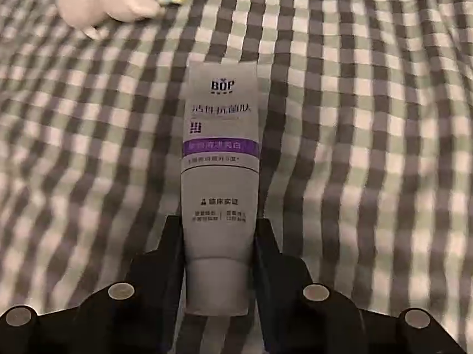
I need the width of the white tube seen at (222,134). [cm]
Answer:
2.8 centimetres
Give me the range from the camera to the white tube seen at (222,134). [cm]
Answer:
13.2 centimetres
